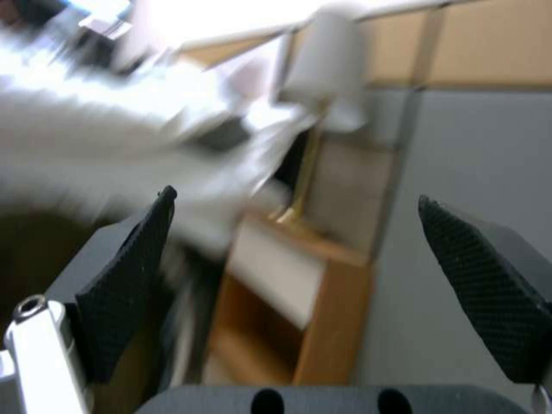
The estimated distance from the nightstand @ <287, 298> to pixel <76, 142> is 61.9 centimetres.
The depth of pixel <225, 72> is 171.3 centimetres.
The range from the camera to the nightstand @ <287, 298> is 81.9 centimetres.
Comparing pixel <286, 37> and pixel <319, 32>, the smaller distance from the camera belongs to pixel <319, 32>.
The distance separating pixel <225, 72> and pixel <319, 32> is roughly 93.7 centimetres.
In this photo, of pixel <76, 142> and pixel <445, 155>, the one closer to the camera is pixel <76, 142>.
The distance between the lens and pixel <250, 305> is 111.5 centimetres.
